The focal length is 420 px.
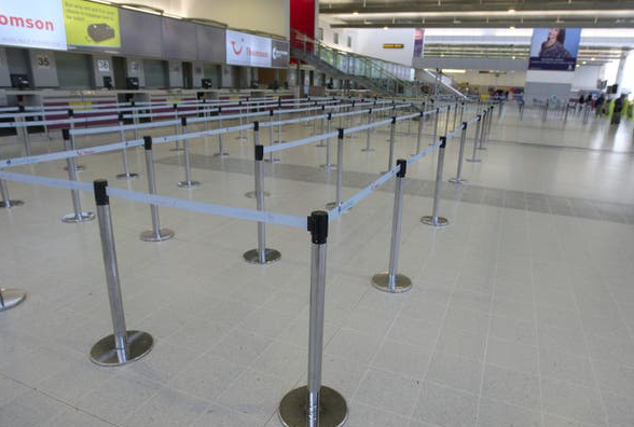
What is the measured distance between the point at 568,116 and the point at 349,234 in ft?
75.2

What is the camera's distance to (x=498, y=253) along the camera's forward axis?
3811 mm

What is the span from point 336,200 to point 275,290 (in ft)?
6.86

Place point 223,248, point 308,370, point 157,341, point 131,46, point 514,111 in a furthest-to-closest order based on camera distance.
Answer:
point 514,111
point 131,46
point 223,248
point 157,341
point 308,370

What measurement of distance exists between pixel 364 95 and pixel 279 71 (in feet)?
13.9

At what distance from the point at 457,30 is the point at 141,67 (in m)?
31.1

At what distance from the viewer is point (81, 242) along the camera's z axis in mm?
3835

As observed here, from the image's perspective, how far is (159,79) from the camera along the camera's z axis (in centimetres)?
1349

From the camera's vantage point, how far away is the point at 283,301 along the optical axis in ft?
9.52

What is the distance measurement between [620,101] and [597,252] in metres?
19.0

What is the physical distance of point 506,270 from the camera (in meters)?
3.49

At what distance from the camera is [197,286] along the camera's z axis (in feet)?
10.2

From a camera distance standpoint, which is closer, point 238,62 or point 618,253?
point 618,253

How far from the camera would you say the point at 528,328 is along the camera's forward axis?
265 cm

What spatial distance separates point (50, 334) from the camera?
8.16 feet

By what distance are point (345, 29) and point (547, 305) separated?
33.7 meters

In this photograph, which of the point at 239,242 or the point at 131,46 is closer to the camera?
the point at 239,242

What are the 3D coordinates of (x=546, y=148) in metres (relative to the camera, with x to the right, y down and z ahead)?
(5.63, -1.60, 10.32)

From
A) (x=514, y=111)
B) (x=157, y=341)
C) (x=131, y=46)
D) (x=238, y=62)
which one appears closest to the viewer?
(x=157, y=341)

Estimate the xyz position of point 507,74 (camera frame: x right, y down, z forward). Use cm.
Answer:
(2182, -1587, 4824)

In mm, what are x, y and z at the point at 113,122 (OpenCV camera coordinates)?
(-5673, -2543, 11950)

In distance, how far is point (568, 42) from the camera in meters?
24.0

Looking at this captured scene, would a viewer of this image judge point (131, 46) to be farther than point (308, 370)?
Yes
